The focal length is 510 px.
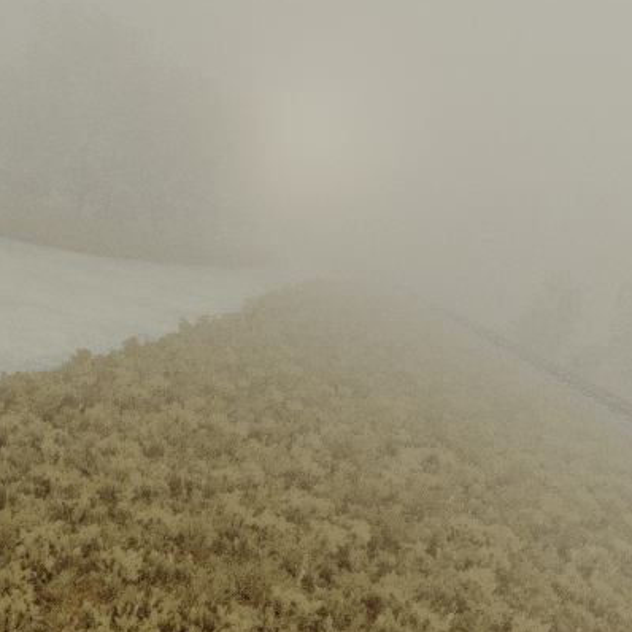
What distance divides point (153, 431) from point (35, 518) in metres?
3.70

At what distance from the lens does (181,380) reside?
12906mm

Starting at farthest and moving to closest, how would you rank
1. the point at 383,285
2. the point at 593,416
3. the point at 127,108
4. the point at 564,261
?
1. the point at 564,261
2. the point at 383,285
3. the point at 127,108
4. the point at 593,416

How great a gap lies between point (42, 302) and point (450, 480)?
15.8 meters

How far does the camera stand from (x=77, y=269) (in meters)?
25.8

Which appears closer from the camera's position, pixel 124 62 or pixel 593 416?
pixel 593 416

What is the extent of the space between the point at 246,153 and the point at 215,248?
16.7 metres

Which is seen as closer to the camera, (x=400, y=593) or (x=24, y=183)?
(x=400, y=593)

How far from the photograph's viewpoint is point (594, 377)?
106 ft

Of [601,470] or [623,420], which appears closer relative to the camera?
[601,470]

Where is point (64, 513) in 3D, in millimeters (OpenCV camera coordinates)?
(-3861, 3030, 7126)

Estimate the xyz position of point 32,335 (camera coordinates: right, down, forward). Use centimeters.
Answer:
(-887, 61, 1469)

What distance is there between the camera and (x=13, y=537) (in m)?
5.83

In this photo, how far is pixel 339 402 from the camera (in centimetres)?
1516

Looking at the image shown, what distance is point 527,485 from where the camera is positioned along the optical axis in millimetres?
13051

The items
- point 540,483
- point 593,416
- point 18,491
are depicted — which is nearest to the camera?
point 18,491
